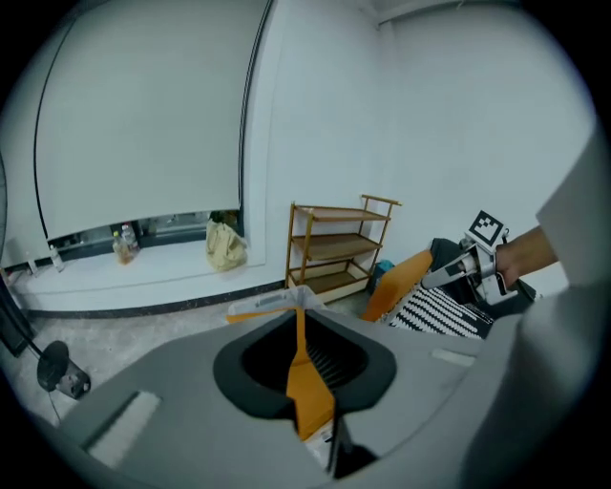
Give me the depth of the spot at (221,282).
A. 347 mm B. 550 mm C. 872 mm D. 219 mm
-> C. 872 mm
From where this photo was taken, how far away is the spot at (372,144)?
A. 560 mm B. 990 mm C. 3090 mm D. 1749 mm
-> B. 990 mm
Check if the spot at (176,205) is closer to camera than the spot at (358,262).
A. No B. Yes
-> B. Yes
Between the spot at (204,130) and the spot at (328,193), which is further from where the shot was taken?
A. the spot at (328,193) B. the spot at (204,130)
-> A. the spot at (328,193)
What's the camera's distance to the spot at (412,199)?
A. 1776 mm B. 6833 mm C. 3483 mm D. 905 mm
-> D. 905 mm
